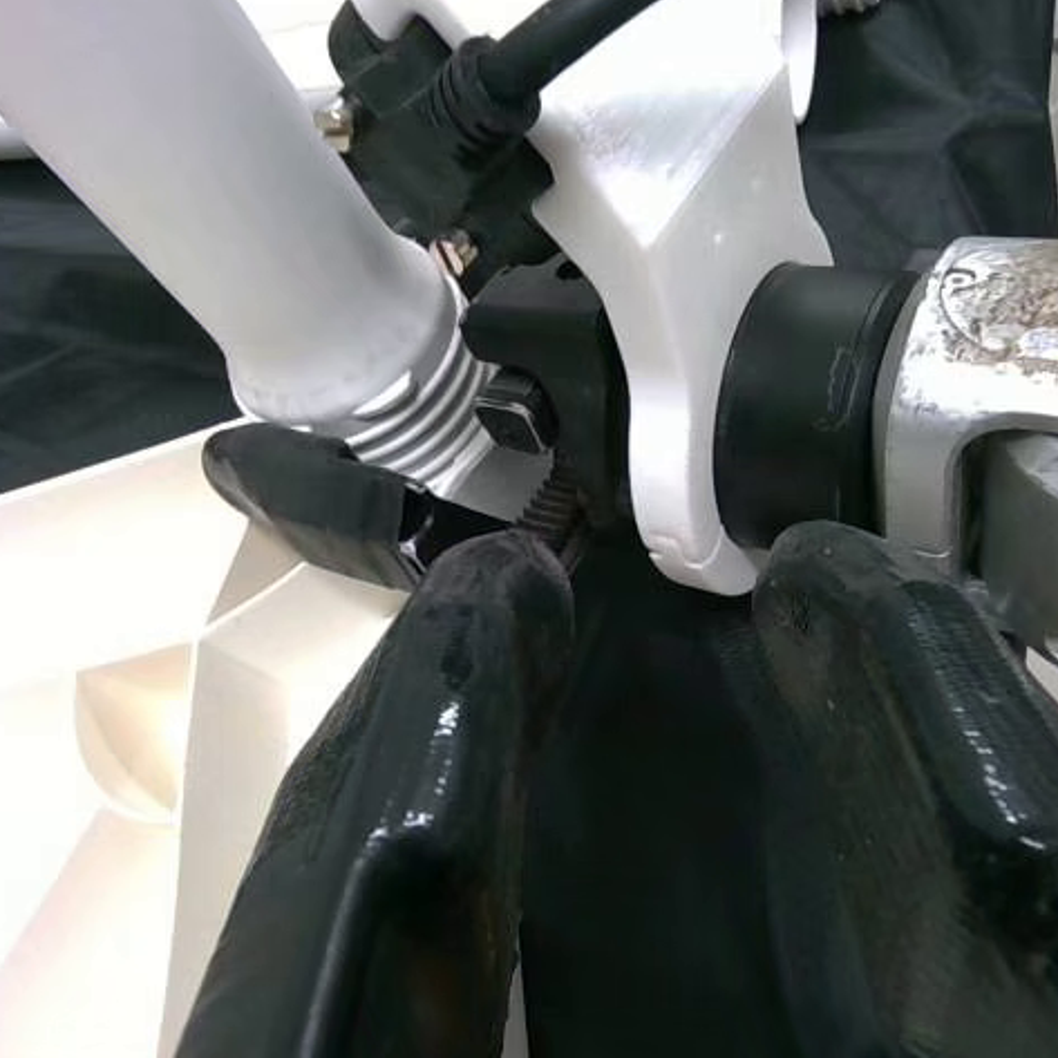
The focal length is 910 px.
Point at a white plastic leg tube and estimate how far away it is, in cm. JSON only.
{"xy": [146, 90], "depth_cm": 9.4}
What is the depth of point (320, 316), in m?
0.123
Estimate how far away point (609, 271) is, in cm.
10.4
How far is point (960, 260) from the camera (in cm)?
10.6
